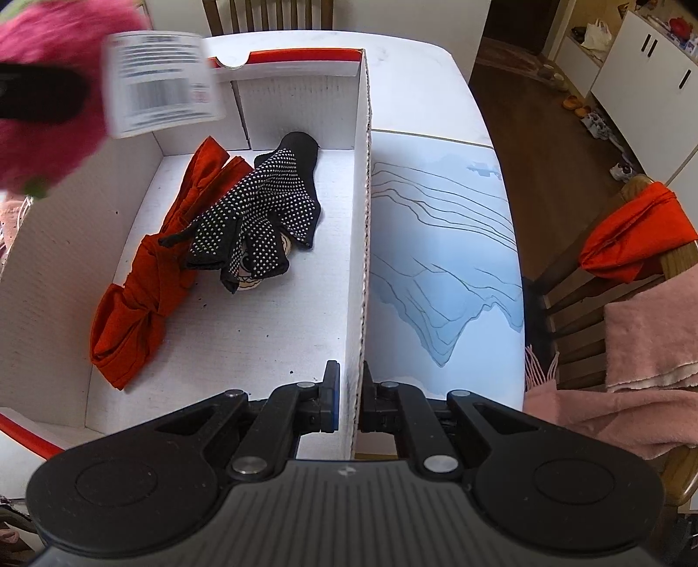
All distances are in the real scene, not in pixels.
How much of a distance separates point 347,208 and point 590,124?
2429 mm

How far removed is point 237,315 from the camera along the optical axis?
0.671 ft

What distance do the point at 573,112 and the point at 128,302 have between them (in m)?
2.796

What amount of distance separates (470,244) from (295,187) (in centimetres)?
13.6

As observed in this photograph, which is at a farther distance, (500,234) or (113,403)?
(500,234)

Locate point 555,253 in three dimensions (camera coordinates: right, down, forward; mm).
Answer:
(893, -187, 1203)

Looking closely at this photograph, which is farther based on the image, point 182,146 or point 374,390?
point 182,146

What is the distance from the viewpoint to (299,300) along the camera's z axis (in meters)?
0.210

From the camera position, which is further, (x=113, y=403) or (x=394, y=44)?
(x=394, y=44)

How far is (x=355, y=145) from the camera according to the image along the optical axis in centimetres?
23.7

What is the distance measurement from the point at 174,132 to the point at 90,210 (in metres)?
0.104

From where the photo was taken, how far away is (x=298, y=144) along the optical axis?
0.235 metres

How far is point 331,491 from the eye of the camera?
47 millimetres

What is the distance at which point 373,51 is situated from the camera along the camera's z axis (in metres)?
0.355

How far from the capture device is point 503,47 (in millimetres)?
1811

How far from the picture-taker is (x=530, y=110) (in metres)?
1.666

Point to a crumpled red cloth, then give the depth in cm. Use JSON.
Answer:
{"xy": [144, 283], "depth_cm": 18.1}

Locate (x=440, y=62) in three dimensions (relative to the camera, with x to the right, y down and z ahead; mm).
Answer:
(130, -347, 370)
